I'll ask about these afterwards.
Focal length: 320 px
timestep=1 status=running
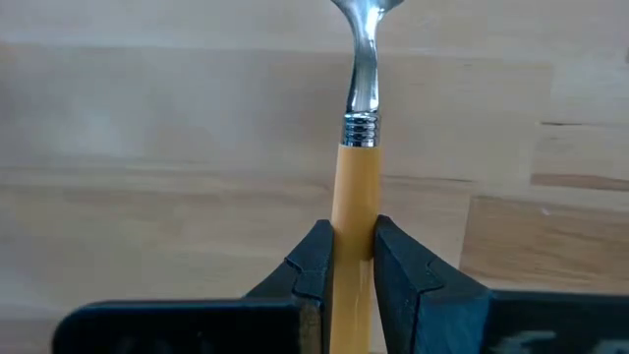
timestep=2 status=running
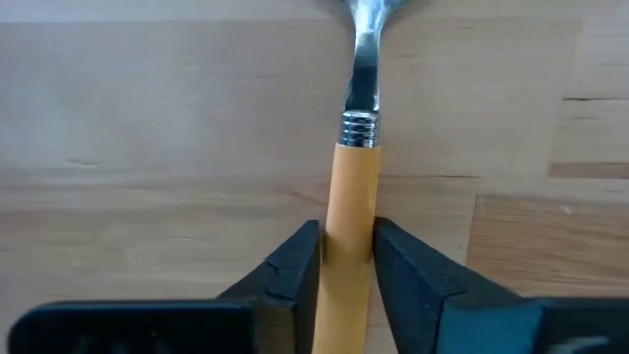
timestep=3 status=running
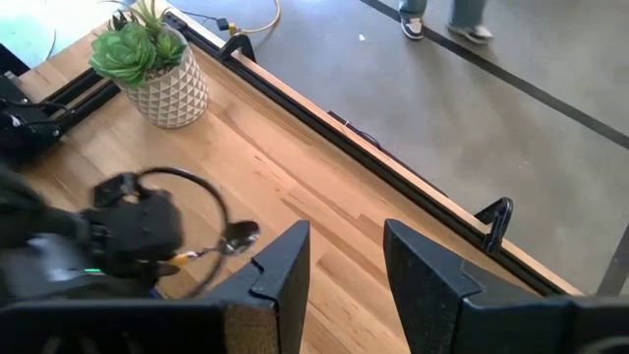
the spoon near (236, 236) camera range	41.1 centimetres
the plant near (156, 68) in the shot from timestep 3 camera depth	49.4 centimetres
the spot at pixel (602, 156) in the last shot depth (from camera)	153.1 centimetres
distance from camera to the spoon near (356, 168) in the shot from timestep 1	9.7 centimetres
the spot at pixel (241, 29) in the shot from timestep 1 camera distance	12.8 centimetres
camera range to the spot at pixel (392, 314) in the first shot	7.5 centimetres
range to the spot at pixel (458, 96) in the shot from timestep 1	12.4 centimetres
